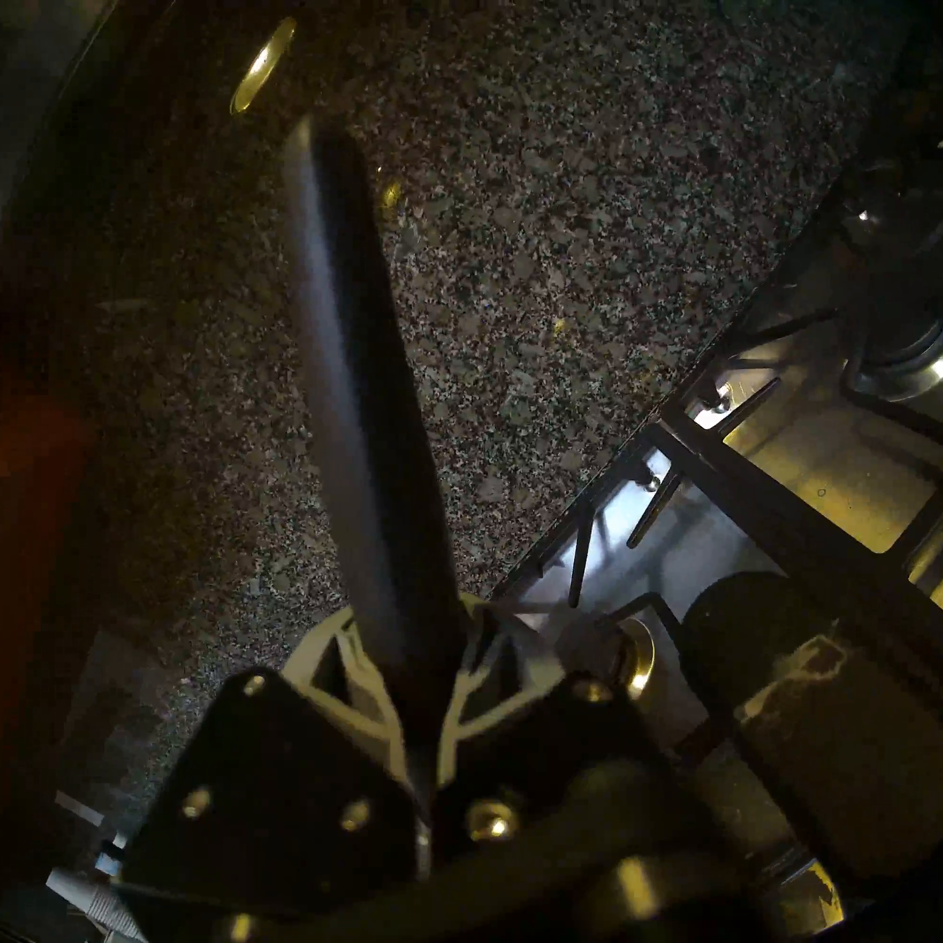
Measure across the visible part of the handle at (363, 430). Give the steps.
Real span ≈ 2.0 cm
Endpoints: (315, 442), (420, 418)
Span in pixels = √((420 − 315)² + (442 − 418)²) = 108 px
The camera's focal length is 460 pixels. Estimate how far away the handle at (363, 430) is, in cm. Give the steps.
Depth = focal length × real span / span in pixels = 460 × 2.0 / 108 = 8.5 cm
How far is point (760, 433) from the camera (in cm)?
28.2
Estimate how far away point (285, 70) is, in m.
0.338
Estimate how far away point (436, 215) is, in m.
0.382
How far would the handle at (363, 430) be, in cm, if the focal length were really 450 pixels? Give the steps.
Depth = focal length × real span / span in pixels = 450 × 2.0 / 108 = 8.3 cm
